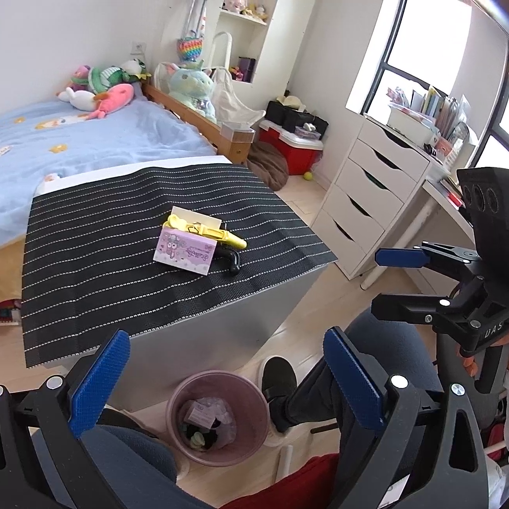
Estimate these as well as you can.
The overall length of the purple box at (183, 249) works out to 0.06 m.
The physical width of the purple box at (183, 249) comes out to 0.04 m.
